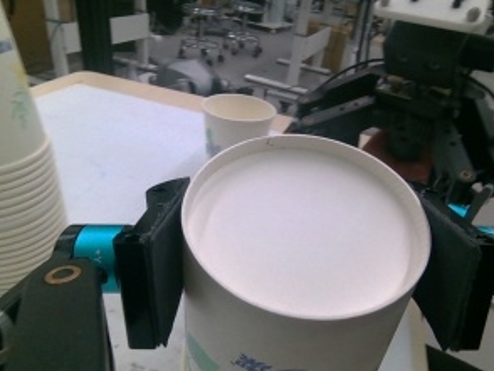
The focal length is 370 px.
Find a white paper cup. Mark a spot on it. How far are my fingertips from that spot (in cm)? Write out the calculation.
Where the fingertips would meet: pixel (289, 225), depth ≈ 11.4 cm
White paper cup: pixel (237, 123), depth ≈ 33.0 cm
Forward = object depth - fingertip depth = 33.0 - 11.4 = 21.6 cm
Right of the fingertips ≈ -2.9 cm
Down from the fingertips ≈ -7.8 cm
Total distance = √(forward² + right² + down²) = √(21.6² + (-2.9)² + (-7.8)²) = 23.1 cm
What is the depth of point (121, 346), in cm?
22.3
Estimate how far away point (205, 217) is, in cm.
8.0
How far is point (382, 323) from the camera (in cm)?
6.9
